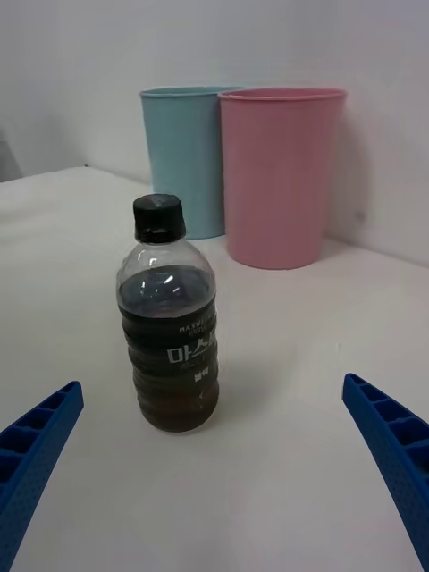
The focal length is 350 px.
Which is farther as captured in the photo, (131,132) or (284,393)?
(131,132)

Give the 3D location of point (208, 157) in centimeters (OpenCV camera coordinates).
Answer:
(-0.3, -19.6, 52.5)

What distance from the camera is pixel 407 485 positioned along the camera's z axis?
9.0 cm

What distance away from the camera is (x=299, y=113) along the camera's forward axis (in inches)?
15.33

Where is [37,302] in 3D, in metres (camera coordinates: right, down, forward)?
(-0.221, 0.018, 0.447)

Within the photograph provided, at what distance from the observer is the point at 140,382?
0.260m

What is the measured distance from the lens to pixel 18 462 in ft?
0.315

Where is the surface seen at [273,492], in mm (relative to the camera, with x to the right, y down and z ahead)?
(43, 140, 239)

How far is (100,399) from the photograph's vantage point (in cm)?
31.2

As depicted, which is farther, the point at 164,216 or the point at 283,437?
the point at 283,437

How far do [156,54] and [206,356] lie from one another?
68.7 cm

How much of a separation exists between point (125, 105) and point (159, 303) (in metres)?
0.776

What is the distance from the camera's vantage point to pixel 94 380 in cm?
33.2

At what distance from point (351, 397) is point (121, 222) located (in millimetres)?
607

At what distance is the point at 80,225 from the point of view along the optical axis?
66.5 centimetres

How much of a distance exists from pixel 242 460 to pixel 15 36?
1352 millimetres

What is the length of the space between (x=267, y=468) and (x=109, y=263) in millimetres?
381

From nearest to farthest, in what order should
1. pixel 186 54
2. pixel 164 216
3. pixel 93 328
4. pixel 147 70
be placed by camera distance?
pixel 164 216
pixel 93 328
pixel 186 54
pixel 147 70

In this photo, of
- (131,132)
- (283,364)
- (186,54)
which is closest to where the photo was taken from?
(283,364)

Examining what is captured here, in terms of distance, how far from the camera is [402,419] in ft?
0.359

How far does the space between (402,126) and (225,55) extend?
31.8 centimetres

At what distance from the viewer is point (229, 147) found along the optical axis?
454 millimetres

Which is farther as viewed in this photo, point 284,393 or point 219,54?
point 219,54
